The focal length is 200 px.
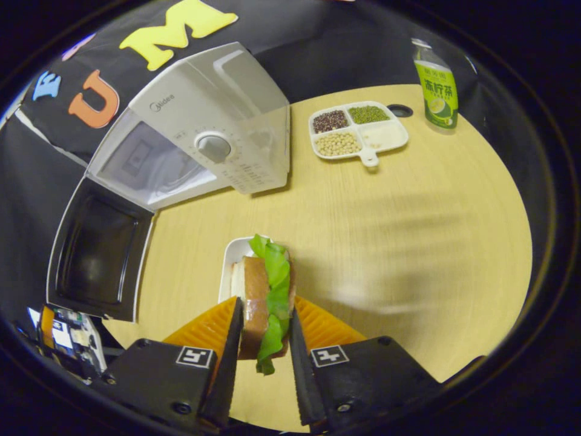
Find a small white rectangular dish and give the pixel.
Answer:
(233, 266)

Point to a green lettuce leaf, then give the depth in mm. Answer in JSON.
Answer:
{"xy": [279, 284], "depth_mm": 112}

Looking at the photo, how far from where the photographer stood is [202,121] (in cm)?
15.9

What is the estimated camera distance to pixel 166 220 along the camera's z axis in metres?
0.407

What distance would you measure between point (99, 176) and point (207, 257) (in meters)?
0.351

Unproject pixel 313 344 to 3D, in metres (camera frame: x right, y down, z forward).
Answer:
(0.015, 0.070, 0.076)

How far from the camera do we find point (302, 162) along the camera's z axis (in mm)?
301

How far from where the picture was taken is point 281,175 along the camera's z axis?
0.849ft

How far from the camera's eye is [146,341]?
0.050m

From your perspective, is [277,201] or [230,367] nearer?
[230,367]

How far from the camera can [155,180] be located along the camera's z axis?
15.04 inches

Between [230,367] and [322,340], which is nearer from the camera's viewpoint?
[230,367]

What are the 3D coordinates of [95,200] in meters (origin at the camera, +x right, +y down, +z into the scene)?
(-0.442, -0.052, 0.271)

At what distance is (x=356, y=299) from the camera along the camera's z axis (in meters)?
0.180

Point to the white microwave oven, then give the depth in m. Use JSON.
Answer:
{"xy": [207, 133], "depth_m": 0.173}

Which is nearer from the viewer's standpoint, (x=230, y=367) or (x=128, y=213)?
(x=230, y=367)

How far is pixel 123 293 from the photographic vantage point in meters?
0.307

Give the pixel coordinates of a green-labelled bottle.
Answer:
(436, 85)

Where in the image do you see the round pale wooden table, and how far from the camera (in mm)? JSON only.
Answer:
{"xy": [413, 242], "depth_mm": 181}

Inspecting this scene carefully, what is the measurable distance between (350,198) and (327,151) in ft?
0.322

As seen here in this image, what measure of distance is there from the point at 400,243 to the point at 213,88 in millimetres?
265

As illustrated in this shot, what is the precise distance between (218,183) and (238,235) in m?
0.130
